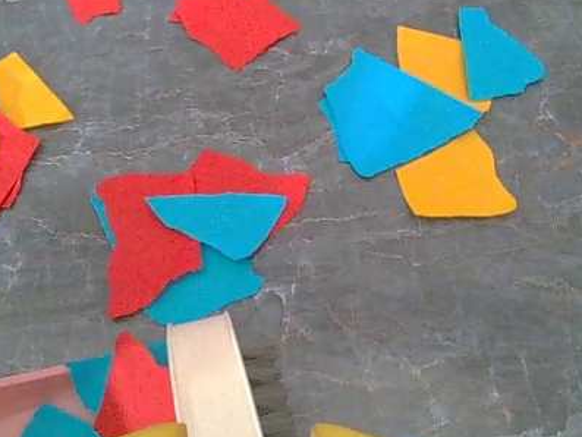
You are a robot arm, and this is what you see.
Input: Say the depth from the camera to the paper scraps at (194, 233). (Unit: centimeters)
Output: 28.3 centimeters
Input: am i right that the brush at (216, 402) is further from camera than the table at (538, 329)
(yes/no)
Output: no
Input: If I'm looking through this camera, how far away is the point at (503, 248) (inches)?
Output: 11.2 inches
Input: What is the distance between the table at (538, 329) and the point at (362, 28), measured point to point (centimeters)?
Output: 19.6 centimeters
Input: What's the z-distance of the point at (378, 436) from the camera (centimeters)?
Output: 24.5 centimeters
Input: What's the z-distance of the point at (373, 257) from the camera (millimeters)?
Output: 282 millimeters
